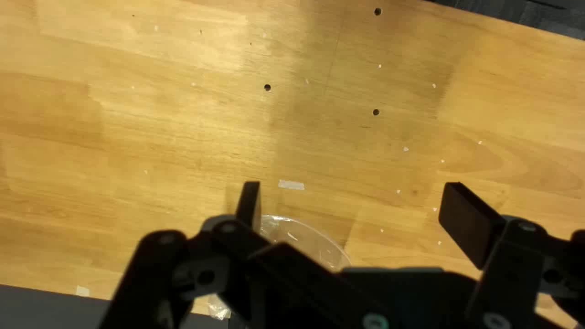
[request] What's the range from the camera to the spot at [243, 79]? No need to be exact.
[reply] The depth is 47 centimeters.
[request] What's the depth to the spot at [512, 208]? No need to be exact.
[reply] 55 centimeters from the camera.
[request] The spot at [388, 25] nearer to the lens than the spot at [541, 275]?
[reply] no
